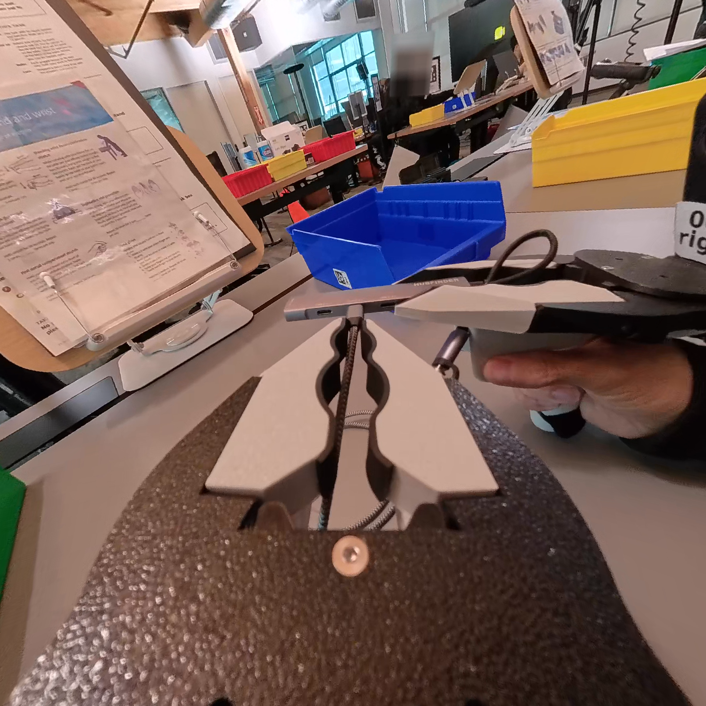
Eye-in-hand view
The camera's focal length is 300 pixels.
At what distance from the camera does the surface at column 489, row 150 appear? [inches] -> approx. 42.8 in
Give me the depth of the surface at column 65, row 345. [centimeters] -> approx. 33.8 cm
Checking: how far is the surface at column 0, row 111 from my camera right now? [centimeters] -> approx. 34.3 cm
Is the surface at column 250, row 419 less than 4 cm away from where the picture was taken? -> nope
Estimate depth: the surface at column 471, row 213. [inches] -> approx. 17.6 in
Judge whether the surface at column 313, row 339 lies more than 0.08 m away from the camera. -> yep
